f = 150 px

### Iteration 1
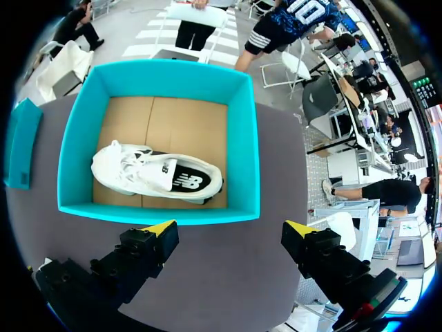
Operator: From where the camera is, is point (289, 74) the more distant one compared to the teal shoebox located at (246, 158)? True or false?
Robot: True.
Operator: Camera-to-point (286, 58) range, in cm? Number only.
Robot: 121.1
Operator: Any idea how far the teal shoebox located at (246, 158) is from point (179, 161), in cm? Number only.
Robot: 12.8

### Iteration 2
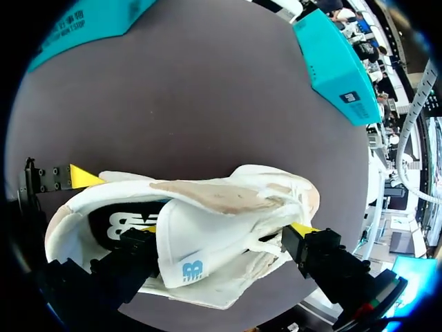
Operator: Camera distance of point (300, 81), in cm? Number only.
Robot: 25.6
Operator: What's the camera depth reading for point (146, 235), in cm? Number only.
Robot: 7.1
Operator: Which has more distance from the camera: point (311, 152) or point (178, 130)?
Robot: point (311, 152)

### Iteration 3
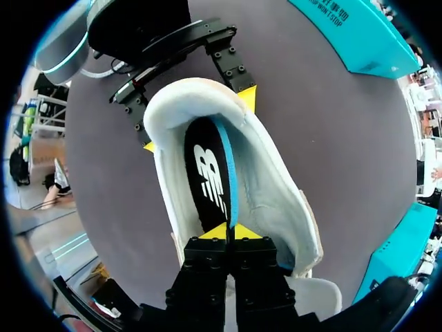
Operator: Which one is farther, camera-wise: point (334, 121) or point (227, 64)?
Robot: point (334, 121)
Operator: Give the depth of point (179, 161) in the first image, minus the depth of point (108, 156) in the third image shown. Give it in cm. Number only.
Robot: 9.2
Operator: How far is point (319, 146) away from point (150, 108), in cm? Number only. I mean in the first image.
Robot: 178.2

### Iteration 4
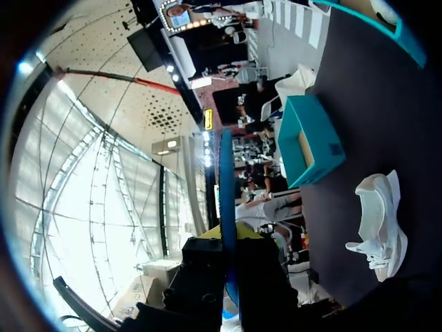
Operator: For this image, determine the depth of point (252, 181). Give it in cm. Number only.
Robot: 324.9
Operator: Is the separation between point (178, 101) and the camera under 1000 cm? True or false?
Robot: True.
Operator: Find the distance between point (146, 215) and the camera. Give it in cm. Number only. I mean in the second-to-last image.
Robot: 17.9
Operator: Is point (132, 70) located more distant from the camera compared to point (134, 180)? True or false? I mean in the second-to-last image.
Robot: False.
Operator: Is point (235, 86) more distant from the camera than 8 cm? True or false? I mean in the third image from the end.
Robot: True.
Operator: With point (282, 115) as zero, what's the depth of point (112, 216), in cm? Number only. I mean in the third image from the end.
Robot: -13.4
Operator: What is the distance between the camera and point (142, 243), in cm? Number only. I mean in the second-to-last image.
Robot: 18.4
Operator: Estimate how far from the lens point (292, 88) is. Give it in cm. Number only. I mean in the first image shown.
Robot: 142.4
